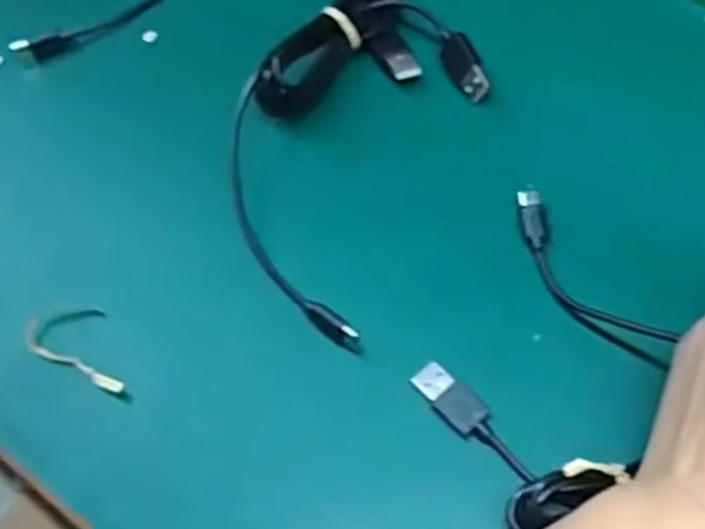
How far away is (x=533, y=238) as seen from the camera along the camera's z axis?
338 millimetres

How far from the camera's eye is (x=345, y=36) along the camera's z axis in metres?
0.394

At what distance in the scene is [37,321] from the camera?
0.350 metres

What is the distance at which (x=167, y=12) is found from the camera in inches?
17.29

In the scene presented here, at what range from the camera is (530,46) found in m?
0.380

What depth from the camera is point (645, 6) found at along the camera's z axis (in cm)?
38.6

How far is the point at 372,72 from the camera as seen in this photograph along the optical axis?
0.397m

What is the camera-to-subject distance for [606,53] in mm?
376
